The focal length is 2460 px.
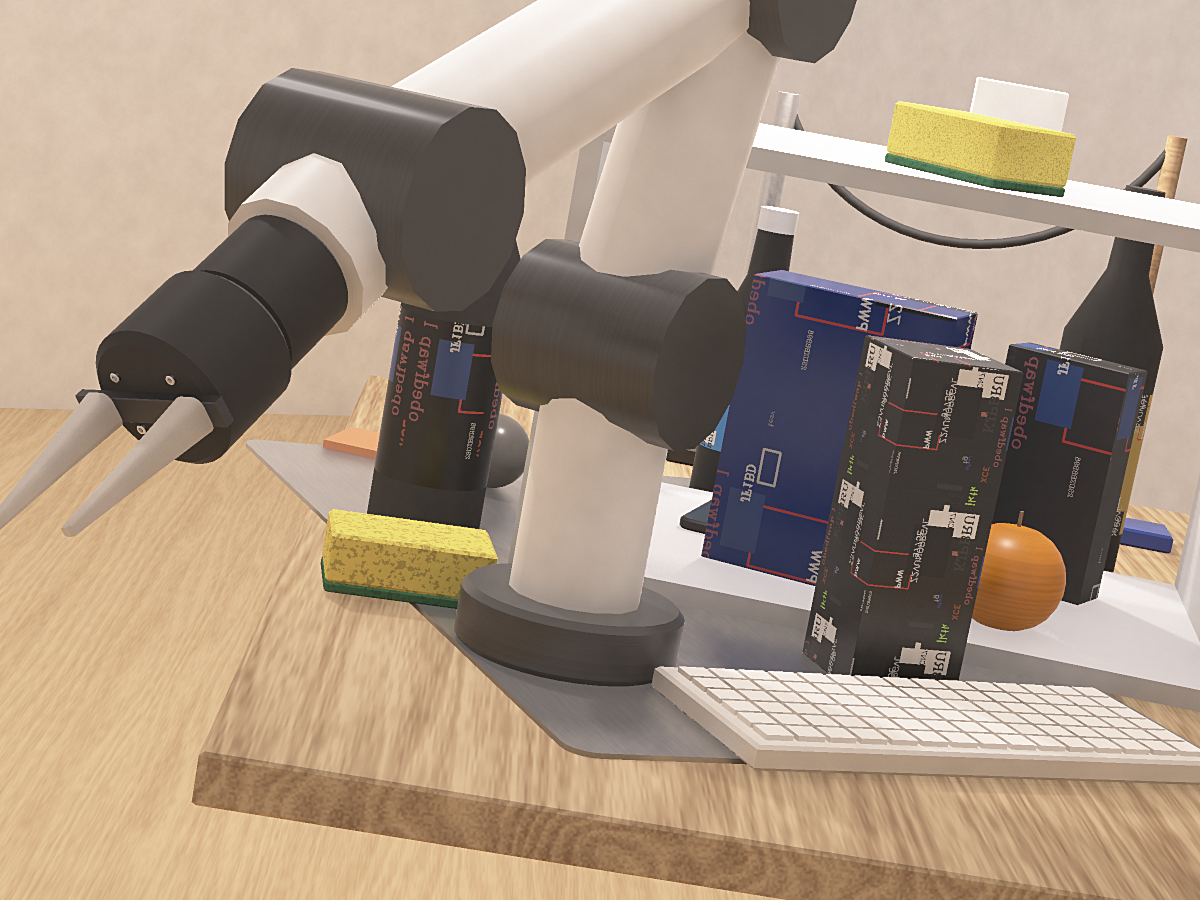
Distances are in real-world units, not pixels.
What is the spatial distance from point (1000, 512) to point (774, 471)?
0.20 m

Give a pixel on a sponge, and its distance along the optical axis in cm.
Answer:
(400, 558), 146.5 cm

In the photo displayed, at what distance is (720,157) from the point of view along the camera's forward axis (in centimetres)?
136.6

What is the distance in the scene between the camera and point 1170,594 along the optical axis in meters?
1.82

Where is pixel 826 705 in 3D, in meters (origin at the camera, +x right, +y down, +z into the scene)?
(0.124, 0.140, 1.351)

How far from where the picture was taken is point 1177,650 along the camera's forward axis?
5.391ft

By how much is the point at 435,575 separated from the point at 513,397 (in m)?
0.13

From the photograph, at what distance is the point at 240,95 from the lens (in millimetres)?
4968

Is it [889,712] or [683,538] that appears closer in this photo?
[889,712]

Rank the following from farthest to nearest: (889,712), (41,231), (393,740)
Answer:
(41,231)
(889,712)
(393,740)

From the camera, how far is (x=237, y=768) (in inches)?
45.66

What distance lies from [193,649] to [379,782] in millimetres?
2363

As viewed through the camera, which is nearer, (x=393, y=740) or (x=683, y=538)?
(x=393, y=740)

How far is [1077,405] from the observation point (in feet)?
5.62

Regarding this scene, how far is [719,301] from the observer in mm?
1367

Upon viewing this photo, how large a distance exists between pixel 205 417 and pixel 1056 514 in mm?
833

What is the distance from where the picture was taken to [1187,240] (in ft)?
4.93

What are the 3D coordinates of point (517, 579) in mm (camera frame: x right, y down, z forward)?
(-47, 74, 1402)
